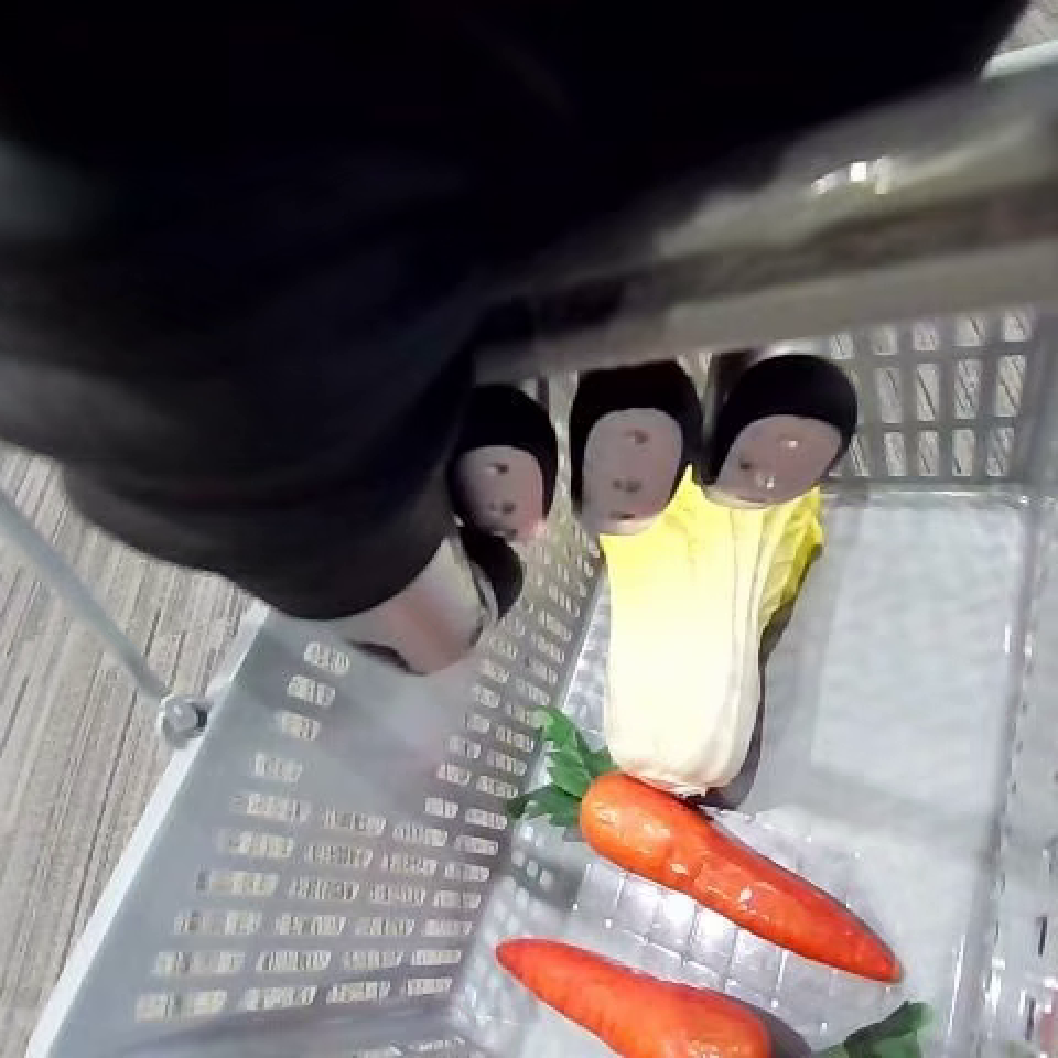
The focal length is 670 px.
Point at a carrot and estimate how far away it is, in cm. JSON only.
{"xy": [730, 871], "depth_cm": 27.5}
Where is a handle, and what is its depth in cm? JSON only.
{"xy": [909, 221], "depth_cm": 4.9}
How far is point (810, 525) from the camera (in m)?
0.319
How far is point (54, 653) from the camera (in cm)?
112.3
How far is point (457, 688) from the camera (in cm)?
30.7
